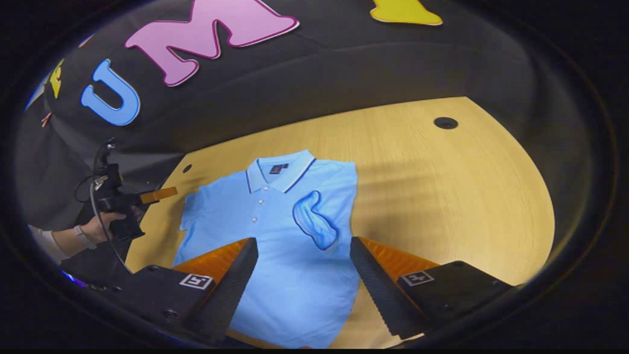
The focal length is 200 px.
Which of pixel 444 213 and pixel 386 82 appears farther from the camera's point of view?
pixel 386 82

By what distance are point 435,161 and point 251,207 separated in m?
0.39

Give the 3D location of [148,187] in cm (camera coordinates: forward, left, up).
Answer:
(72.5, 85.9, -7.9)

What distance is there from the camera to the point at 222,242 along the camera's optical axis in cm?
35.6

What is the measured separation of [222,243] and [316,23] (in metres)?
0.57

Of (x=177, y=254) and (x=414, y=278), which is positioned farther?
(x=177, y=254)

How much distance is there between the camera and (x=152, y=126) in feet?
1.59

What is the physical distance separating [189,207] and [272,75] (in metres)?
0.48

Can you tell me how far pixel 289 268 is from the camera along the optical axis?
0.911 ft

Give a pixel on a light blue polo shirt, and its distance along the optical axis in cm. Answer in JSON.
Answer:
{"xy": [275, 227], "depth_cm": 34.0}

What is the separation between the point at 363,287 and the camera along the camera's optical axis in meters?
0.22

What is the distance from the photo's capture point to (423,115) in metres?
0.41

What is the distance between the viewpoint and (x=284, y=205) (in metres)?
0.37

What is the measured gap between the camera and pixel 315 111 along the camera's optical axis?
1.783 feet

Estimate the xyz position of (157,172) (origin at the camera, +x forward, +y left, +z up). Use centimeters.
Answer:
(72.9, 77.9, 1.3)

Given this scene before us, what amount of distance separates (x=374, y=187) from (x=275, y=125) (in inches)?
16.38

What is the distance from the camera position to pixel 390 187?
0.32m

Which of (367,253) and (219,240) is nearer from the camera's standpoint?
(367,253)
